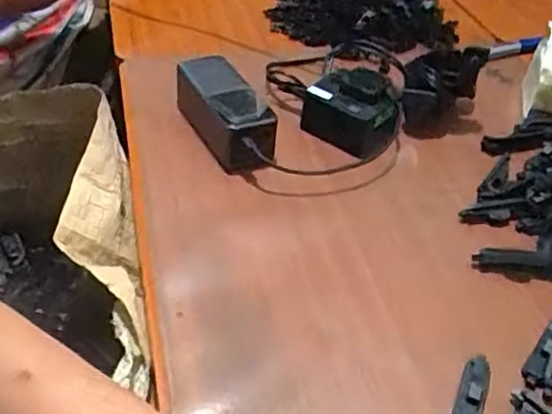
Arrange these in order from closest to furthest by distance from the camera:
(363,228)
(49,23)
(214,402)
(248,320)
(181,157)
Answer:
(214,402) < (248,320) < (363,228) < (181,157) < (49,23)

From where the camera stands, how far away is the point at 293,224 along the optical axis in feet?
1.861

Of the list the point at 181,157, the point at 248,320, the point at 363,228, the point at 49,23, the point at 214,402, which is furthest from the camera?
the point at 49,23

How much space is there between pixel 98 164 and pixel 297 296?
0.224 metres

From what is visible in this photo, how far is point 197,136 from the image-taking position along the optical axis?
2.104 ft

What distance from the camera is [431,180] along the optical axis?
624 mm

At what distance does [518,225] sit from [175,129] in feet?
1.137

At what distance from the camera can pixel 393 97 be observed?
66.4cm

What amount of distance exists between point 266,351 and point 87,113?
324 millimetres

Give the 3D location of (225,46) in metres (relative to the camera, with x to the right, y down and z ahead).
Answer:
(-0.063, -0.204, 0.817)

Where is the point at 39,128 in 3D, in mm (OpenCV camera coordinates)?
(-234, -78, 636)

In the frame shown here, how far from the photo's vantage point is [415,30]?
0.869 m

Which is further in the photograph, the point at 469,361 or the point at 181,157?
the point at 181,157

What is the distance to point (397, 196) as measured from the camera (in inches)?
23.79

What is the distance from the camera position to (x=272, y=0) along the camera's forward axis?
0.946m

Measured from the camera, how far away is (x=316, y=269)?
0.521 metres

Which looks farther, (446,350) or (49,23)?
(49,23)

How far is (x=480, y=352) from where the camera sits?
46.9cm

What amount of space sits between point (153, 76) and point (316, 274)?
1.032 feet

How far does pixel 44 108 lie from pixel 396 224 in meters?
0.353

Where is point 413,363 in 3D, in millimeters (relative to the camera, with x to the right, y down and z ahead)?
(97, 110, 457)

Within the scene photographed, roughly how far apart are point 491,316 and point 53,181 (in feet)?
1.463

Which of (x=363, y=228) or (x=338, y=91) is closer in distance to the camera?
(x=363, y=228)
